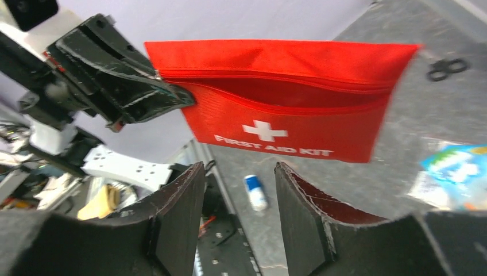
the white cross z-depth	21 cm
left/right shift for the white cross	right by 2 cm
